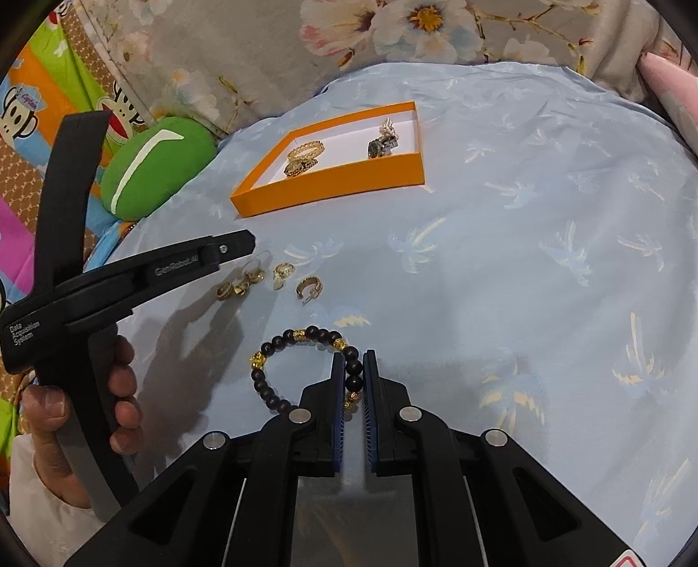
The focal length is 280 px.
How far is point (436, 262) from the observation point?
166 millimetres

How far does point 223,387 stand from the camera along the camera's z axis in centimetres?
15.4

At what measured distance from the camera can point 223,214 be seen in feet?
1.095

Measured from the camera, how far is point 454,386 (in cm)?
11.4

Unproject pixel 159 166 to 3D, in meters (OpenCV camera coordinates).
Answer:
(-0.477, -0.298, 0.532)

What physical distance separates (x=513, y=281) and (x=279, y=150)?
36.2 centimetres

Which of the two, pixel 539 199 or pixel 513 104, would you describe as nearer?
pixel 539 199

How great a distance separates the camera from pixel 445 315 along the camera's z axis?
0.461 feet

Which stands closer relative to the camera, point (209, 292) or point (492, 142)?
point (209, 292)

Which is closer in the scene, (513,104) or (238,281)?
(238,281)

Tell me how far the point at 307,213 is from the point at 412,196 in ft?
0.324

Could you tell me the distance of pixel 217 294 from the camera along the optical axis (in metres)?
0.217

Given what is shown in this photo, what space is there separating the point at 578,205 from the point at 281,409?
0.251 m

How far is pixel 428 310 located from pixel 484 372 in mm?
47

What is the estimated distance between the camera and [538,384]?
0.099 meters

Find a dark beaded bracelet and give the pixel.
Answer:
(281, 340)

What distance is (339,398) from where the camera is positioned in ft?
0.281

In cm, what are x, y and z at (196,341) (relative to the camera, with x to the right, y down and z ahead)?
(-11.9, 4.4, 19.0)
